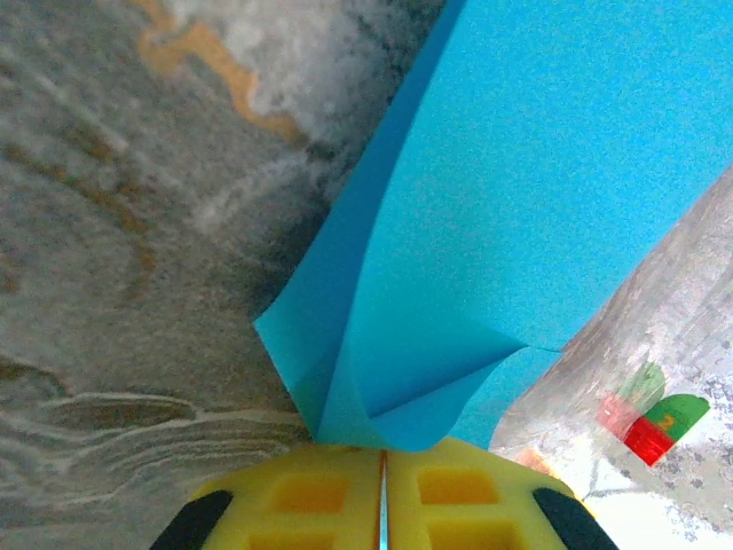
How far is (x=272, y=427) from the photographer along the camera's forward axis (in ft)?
0.226

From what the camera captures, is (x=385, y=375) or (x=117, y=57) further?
(x=385, y=375)

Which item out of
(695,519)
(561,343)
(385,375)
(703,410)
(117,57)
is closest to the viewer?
(117,57)

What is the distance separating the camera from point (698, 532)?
0.576 m

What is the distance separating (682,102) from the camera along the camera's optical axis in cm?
7.6

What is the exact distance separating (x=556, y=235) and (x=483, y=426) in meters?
0.061

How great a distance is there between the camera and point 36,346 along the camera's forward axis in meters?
0.039

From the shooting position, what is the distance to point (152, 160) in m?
0.036

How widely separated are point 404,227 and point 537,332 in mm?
61

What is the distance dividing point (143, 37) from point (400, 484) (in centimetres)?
6.0

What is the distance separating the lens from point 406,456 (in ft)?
0.237

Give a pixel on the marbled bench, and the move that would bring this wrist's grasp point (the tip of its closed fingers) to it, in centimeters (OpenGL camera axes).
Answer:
[116,229], offset (-2.3, 3.9, 5.5)

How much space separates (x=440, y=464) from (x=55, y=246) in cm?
5.9

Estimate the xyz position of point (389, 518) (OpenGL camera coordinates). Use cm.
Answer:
(0.2, -3.1, -5.7)

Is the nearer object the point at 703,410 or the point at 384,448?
the point at 384,448

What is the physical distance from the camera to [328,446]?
0.075m

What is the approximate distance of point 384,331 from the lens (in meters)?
0.063

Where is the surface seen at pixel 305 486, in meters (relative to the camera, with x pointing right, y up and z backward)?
(-0.010, -0.033, -0.069)
